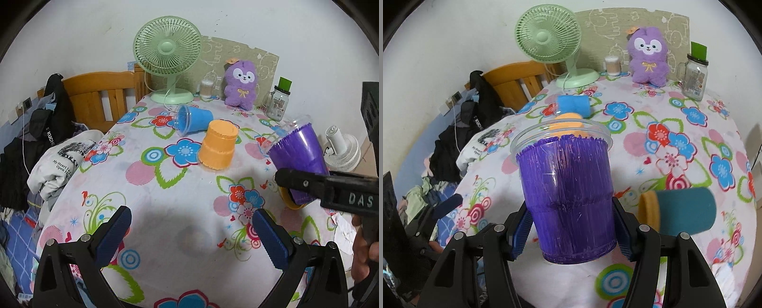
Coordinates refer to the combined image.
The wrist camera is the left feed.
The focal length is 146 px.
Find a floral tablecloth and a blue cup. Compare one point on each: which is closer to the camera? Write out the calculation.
Floral tablecloth: at (166, 213), depth ~ 20.3 cm
Blue cup: at (192, 120), depth ~ 31.1 cm
Depths: 20.3 < 31.1
Closer to the camera: floral tablecloth
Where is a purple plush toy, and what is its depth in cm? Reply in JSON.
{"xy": [240, 83], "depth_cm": 47.6}
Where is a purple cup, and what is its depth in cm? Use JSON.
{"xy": [298, 151], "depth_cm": 10.9}
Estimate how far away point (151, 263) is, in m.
0.15
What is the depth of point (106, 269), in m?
0.13
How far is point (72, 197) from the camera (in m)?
0.19
